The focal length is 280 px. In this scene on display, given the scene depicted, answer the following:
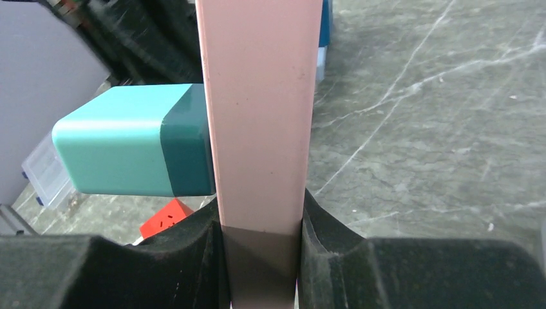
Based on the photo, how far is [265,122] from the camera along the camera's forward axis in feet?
0.232

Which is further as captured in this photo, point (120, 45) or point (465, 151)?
point (465, 151)

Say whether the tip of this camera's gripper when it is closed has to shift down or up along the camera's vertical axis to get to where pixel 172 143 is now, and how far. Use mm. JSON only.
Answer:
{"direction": "up", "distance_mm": 21}

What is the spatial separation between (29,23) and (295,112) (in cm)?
81.3

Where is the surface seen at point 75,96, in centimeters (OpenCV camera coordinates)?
(-51.3, -14.5, 70.1)

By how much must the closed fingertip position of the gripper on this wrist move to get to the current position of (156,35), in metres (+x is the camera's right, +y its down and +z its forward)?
(-0.073, -0.096, 0.031)

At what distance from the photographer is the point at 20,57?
1.983ft

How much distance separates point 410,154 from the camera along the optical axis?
0.327m

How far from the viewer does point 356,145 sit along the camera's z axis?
0.360 metres

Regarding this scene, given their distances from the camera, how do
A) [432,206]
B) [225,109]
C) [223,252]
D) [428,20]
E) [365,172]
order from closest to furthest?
[225,109]
[223,252]
[432,206]
[365,172]
[428,20]

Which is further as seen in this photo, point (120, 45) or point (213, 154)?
point (120, 45)

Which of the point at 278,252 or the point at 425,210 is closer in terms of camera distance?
the point at 278,252

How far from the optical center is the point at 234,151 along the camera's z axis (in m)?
0.075

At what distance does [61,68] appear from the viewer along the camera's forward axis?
0.666 metres

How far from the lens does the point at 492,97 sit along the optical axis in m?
0.319

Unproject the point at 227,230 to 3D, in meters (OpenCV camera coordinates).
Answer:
(-0.016, 0.025, 0.089)

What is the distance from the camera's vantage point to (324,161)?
36.8cm

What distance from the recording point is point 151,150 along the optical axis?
0.076 meters

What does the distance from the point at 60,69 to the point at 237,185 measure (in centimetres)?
80.5

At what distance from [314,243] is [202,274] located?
0.029 metres

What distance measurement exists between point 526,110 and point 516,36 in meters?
0.108

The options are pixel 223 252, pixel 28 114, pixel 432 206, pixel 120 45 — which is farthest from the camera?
pixel 28 114

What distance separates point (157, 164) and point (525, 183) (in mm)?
337

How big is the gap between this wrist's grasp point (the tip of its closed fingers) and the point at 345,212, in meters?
0.203

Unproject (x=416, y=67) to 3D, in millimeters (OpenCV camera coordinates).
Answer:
(188, -117, 376)

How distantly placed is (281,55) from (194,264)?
0.166ft

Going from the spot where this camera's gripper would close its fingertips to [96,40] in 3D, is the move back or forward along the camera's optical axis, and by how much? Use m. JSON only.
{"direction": "forward", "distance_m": 0.026}
